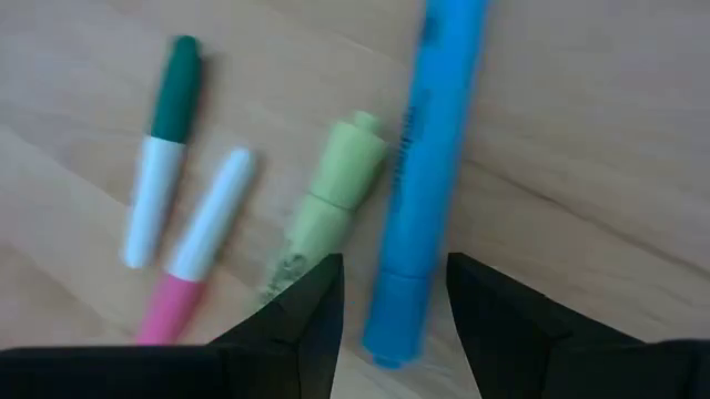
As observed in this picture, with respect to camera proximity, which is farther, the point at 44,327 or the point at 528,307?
the point at 44,327

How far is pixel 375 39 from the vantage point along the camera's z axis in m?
0.132

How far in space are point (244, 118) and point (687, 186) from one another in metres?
0.152

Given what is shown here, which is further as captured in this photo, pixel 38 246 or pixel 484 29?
pixel 38 246

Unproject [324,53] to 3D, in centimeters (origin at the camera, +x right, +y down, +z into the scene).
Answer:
(-1.3, -5.7, 13.8)

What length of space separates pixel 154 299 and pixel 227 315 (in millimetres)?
31

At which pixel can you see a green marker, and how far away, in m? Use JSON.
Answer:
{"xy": [323, 211], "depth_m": 0.123}

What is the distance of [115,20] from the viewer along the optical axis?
0.169m

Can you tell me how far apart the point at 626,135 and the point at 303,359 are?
11.4cm

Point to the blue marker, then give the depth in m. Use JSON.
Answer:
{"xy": [427, 166], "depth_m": 0.108}

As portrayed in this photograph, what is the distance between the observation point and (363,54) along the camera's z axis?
0.133 meters

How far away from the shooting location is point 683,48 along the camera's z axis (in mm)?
106

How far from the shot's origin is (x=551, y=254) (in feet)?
0.373

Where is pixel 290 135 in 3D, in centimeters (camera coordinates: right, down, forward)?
(-2.7, -2.6, 14.1)

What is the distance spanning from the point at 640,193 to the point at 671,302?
0.108ft

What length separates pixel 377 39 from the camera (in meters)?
0.132

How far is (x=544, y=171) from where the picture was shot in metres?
0.115

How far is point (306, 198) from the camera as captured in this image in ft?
0.418

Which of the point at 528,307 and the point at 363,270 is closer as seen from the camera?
the point at 528,307
